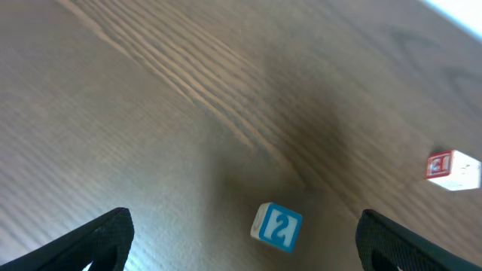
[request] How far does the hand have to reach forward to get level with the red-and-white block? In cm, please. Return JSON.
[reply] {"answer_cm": 13.3}
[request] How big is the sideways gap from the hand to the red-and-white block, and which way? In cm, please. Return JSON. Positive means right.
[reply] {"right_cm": 21.0}
